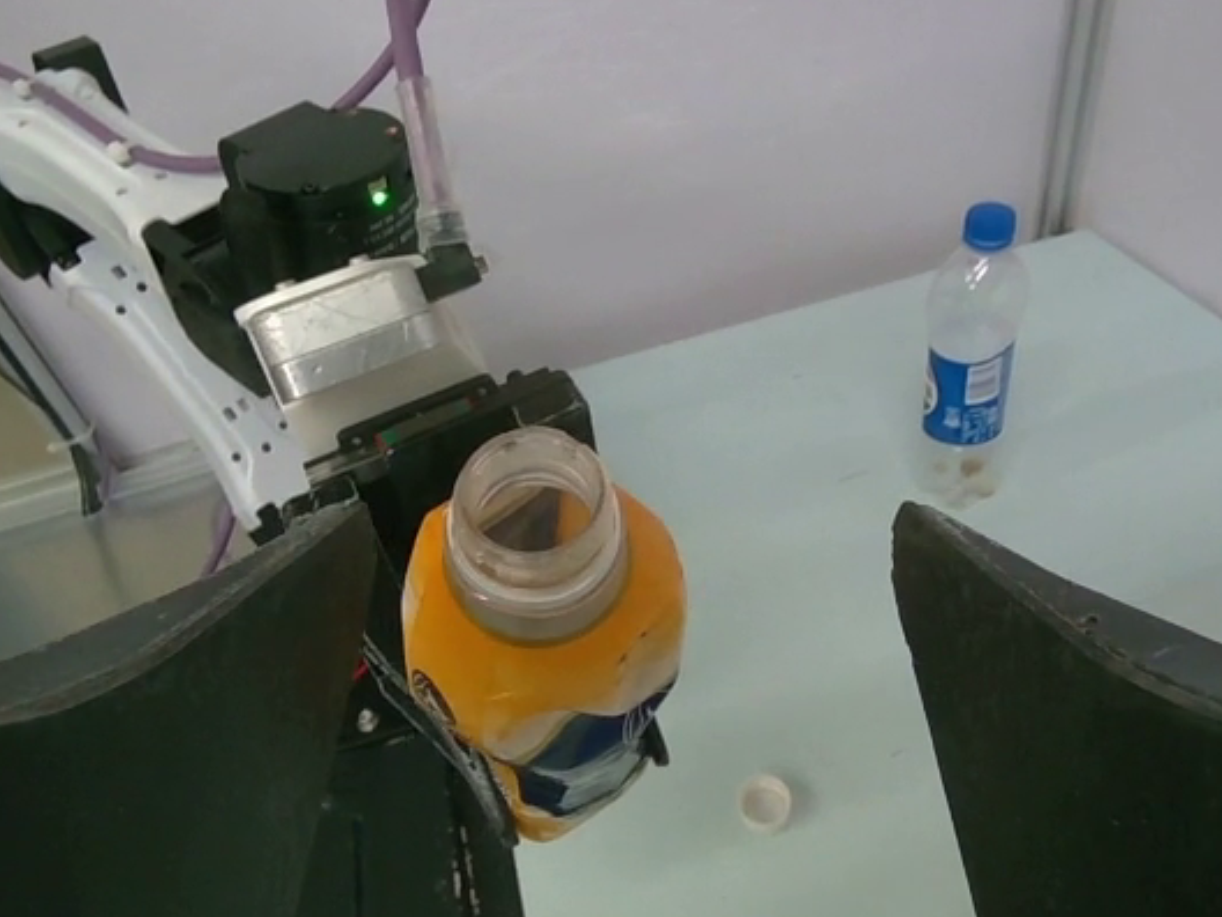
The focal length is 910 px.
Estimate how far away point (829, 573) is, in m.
0.661
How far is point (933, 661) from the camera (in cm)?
12.9
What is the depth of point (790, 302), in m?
0.992
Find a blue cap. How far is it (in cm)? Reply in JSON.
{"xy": [989, 230], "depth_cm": 55.2}
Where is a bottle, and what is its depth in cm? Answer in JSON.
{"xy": [542, 600], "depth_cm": 16.5}
